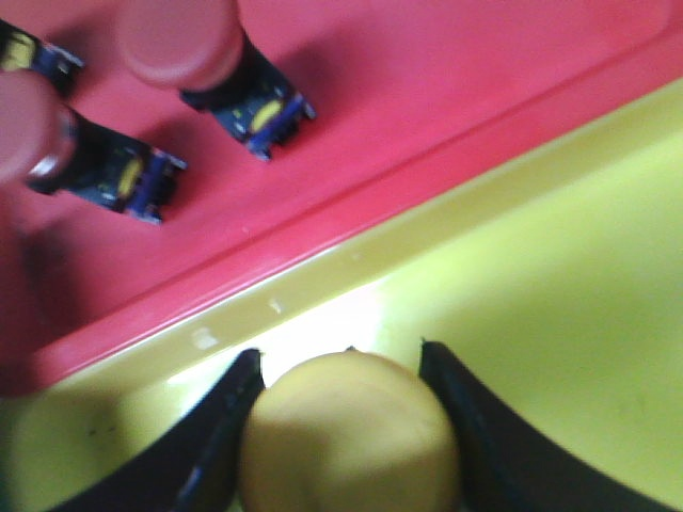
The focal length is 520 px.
Who is nearer to the camera, the yellow button near (349, 432) or the red tray near (428, 96)? Format: JSON

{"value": "yellow button"}

Is the distance from the camera to the yellow tray near (555, 320) smaller than the distance from the camera to pixel (324, 434)? Format: JSON

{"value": false}

How much distance separates the camera from pixel (109, 494)? In cm, please. Format: JSON

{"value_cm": 6.5}

What's the camera depth reading for pixel (430, 480)? In cm, please. Format: JSON

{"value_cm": 8.2}

Pixel (634, 294): less than 10 centimeters from camera? Format: JSON

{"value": false}

How far away does pixel (321, 415) sit from the point where this was shot? In cm, please. Format: JSON

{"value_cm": 8.7}

Give the depth of pixel (176, 234) relative to the camera. In cm, please. Format: JSON

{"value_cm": 22.6}

Roughly how far is the yellow button near (349, 432) from the yellow tray near (555, 320) in the actual scene? In cm, please. Format: JSON

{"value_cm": 13.0}

